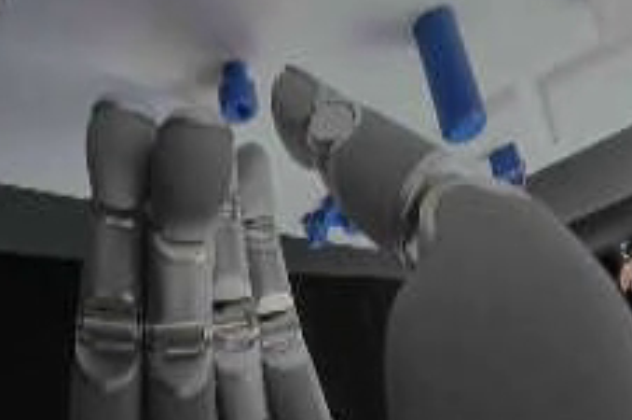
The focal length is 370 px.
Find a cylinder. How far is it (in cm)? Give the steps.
Location: (462, 116)
Edges: (431, 9), (467, 138)
Span in pixels = √((467 - 431)² + (138 - 9)²) = 134 px
Actual span ≈ 4.0 cm
Depth = focal length · actual span / span in pixels = 370 · 4.0 / 134 = 11.0 cm
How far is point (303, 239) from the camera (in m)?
0.38
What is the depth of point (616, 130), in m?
0.28
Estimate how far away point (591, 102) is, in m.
0.22
